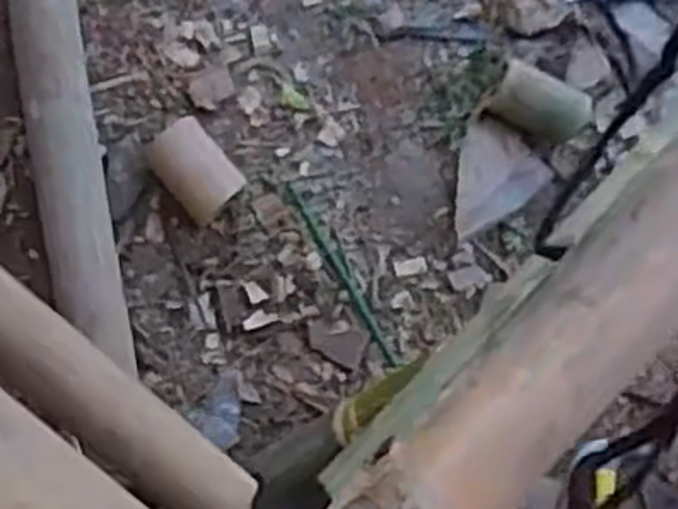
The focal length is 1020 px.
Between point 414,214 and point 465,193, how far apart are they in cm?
6.1

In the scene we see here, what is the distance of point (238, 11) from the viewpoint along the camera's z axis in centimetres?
112.5

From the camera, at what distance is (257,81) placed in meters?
1.134

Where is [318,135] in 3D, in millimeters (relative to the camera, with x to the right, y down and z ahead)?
(-28, -129, 1151)

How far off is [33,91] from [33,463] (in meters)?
0.808

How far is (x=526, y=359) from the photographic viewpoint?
30.5cm

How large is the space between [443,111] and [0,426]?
964mm

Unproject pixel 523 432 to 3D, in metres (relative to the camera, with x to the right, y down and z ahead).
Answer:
(0.051, 0.051, 0.300)

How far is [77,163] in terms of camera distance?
101.5 cm

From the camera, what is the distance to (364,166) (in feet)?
3.829

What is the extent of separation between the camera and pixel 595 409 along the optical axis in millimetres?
313

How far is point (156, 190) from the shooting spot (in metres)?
1.104

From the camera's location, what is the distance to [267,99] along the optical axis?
1138mm

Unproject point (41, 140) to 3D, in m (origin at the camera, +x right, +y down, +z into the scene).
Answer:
(-0.300, -0.114, 1.007)

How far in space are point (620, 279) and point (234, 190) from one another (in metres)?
0.811

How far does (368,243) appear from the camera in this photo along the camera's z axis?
46.03 inches
